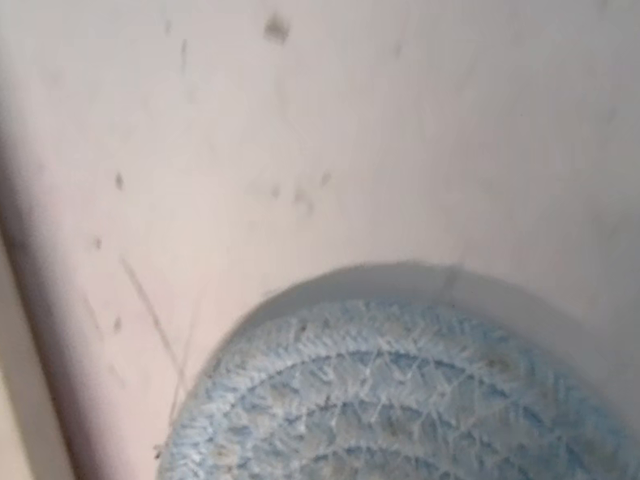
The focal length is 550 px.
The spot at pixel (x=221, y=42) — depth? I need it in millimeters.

115 mm

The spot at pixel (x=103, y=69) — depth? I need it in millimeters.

131 mm

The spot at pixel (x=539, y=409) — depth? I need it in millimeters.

77 mm

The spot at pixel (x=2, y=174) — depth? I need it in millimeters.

148 mm

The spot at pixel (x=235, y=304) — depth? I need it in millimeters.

115 mm

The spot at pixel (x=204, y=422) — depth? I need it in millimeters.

108 mm

